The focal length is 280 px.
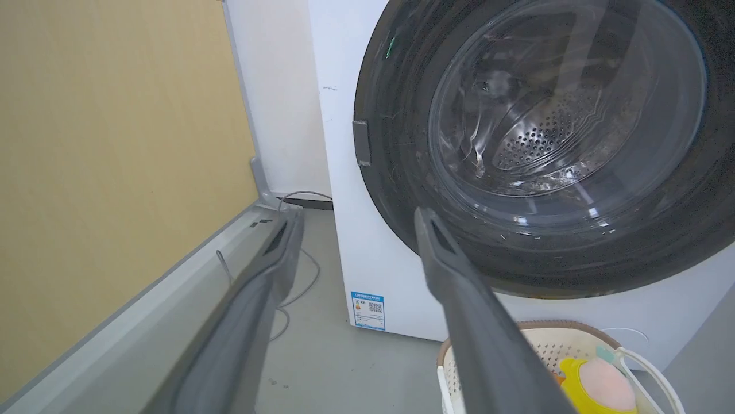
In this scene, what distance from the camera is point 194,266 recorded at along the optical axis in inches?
34.79

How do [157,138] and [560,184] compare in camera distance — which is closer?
[560,184]

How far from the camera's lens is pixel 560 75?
0.342 metres

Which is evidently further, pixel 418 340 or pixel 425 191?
pixel 418 340

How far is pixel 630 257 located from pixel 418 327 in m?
0.379

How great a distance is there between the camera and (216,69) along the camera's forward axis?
868mm

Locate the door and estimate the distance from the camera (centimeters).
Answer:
(395,172), 39.4 centimeters

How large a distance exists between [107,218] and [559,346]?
0.971 m

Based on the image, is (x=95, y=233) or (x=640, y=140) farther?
(x=95, y=233)

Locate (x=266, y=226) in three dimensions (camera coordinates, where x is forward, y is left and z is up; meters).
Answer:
(1.106, 0.391, -0.105)

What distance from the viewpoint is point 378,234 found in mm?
485

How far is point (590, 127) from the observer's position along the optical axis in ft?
1.195

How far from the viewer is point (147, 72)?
67.0 cm

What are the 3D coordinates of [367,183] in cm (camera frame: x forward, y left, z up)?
(40.8, -0.4, 2.3)

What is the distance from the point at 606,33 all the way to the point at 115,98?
0.896 m

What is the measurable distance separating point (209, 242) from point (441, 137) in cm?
85.9

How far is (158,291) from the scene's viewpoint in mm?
776

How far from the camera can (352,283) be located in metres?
0.563

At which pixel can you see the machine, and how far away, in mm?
(344, 230), 499 mm
